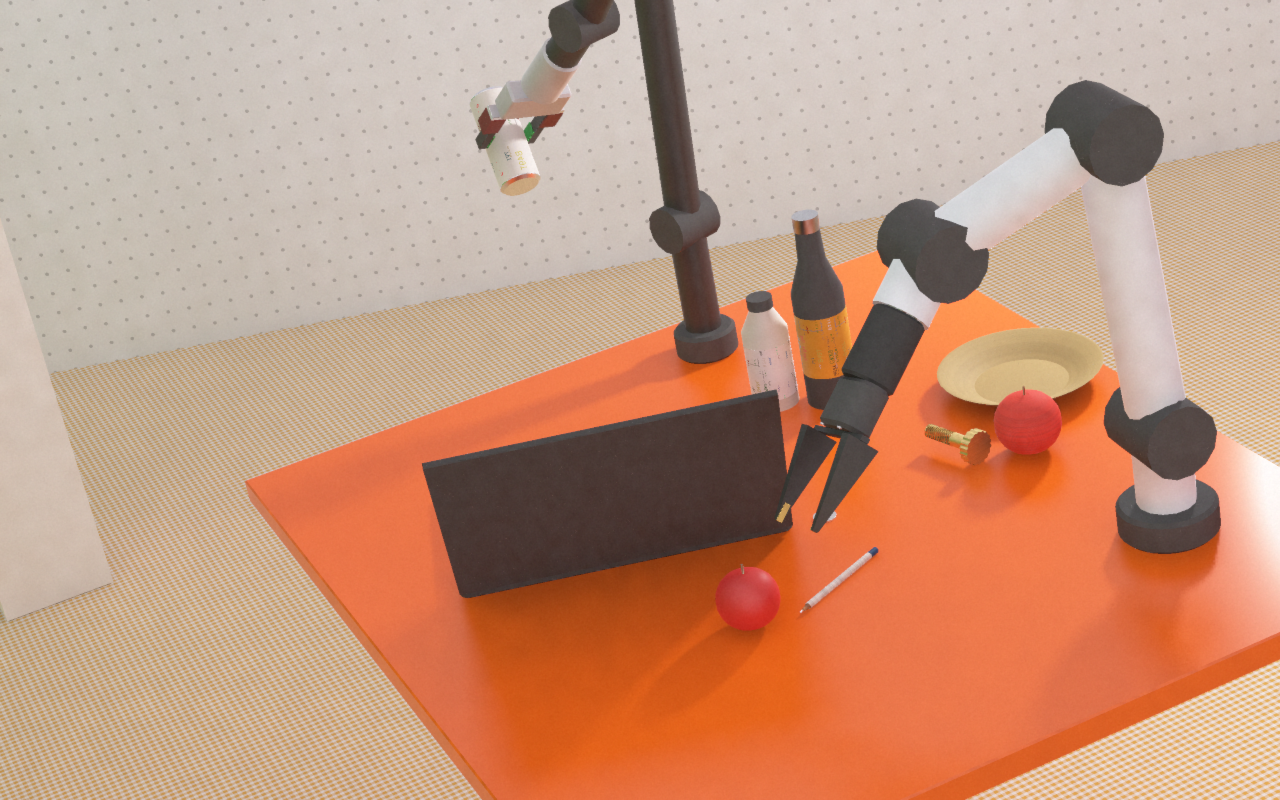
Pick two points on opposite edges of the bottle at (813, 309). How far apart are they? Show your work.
True size ≈ 5.9 cm
Edge pixels: (793, 313), (845, 304)
Size in pixels = √((845 - 793)² + (313 - 304)²) = 53 px
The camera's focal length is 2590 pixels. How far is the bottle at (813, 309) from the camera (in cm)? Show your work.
Depth = focal length × true size / size in pixels = 2590 × 5.9 / 53 = 288.3 cm
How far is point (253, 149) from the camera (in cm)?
531.8
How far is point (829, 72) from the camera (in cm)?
532.9
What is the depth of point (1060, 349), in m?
2.965
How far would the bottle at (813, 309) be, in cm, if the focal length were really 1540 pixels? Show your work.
Depth = focal length × true size / size in pixels = 1540 × 5.9 / 53 = 171.4 cm
